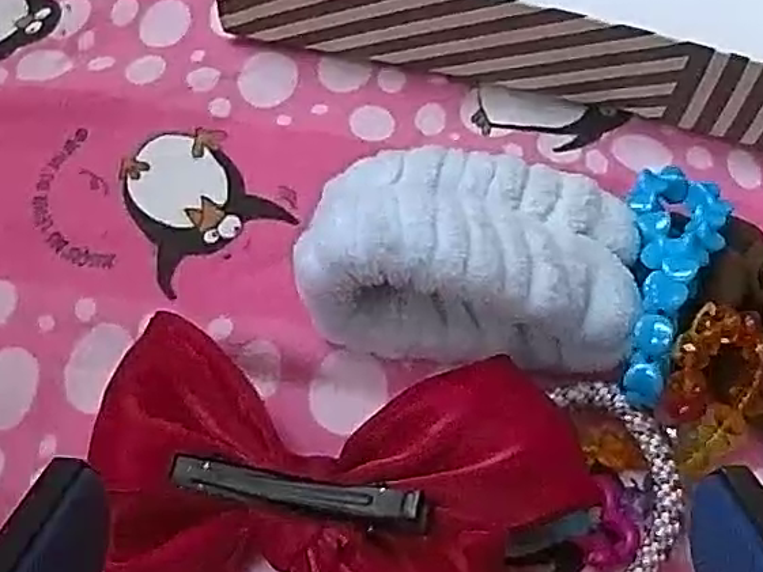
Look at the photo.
If you traced a finger across the picture starting from its right side, would it hit the red bow clip after the light blue scrunchie?
yes

Viewing this photo on a small screen that starts at the top and scrolls down, which of the light blue scrunchie or the red bow clip comes into view last?
the red bow clip

For someone facing the camera, would it be right to tell them the light blue scrunchie is on their right compared to the red bow clip?
no

